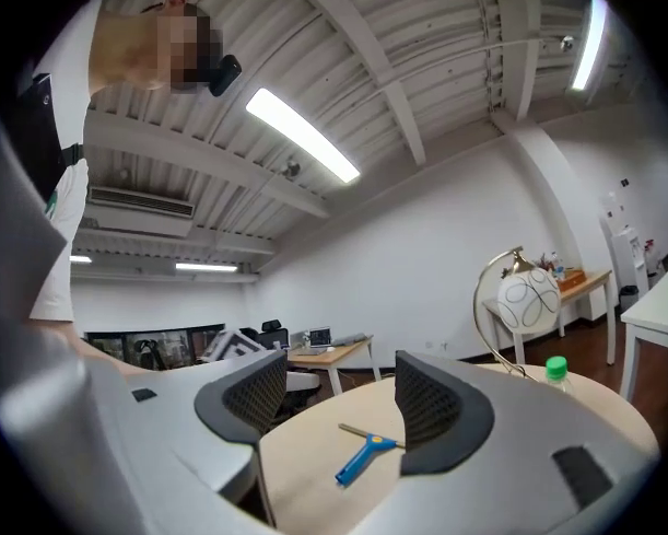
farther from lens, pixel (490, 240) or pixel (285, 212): pixel (285, 212)
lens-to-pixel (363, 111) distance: 1.42 m
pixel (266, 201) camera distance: 2.49 m
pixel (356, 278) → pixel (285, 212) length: 1.77 m
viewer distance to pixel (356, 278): 2.57 m
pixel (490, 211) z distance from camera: 1.48 m
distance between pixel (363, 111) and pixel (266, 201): 1.92 m
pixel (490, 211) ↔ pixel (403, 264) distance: 1.31 m
